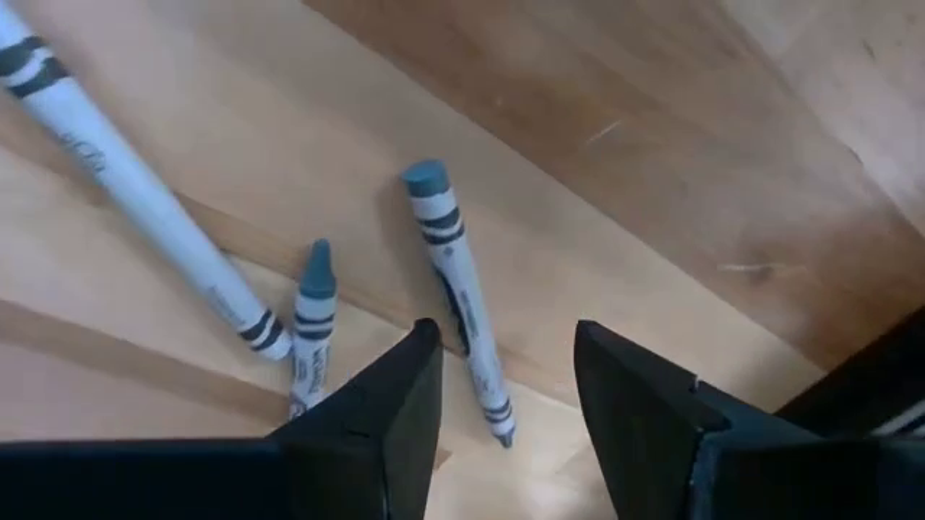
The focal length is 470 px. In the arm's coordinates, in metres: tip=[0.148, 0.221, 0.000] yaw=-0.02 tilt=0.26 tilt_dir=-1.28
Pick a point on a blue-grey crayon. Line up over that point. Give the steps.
Blue-grey crayon: pixel (460, 309)
Spot straight below the gripper: (509, 305)
Offset right in the picture ≈ -0.012 m
Offset up in the picture ≈ 0.003 m
Picture right, in the arm's axes = (cos(yaw), sin(yaw)) = (cos(-0.02), sin(-0.02)) = (1.000, -0.020)
Picture up, in the arm's axes = (-sin(yaw), cos(yaw)) = (0.020, 1.000)
Move = offset right × picture right + offset up × picture up = -0.012 × (1.000, -0.020) + 0.003 × (0.020, 1.000) = (-0.012, 0.003) m
Target = tip + move = (0.148, 0.221) + (-0.012, 0.003) = (0.136, 0.224) m
Distance to move = √((-0.012)² + 0.003²) = 0.012 m
Lined up already (within 0.02 m)? 0.012 < 0.02, so yes
